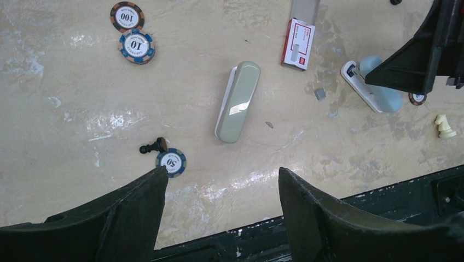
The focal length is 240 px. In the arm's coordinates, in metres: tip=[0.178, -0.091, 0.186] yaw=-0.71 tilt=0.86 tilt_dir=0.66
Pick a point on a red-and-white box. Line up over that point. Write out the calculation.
Red-and-white box: at (300, 30)
Where the gripper would land: (197, 150)
Gap right in the image ≈ 0.146 m
Gap up in the image ≈ 0.177 m
Image right, in the arm's axes = (cos(yaw), sin(yaw)) = (cos(-0.71), sin(-0.71)) = (0.758, -0.652)
Image up, in the arm's axes = (-sin(yaw), cos(yaw)) = (0.652, 0.758)
Move = gap right * image right + gap up * image up = 0.146 * (0.758, -0.652) + 0.177 * (0.652, 0.758) = (0.226, 0.039) m
Goal = tip + move = (0.178, -0.091) + (0.226, 0.039) = (0.404, -0.052) m
Distance to move = sqrt(0.226^2 + 0.039^2) = 0.229 m
Lined up before the move (within 0.02 m)? 0.229 >= 0.02, so no
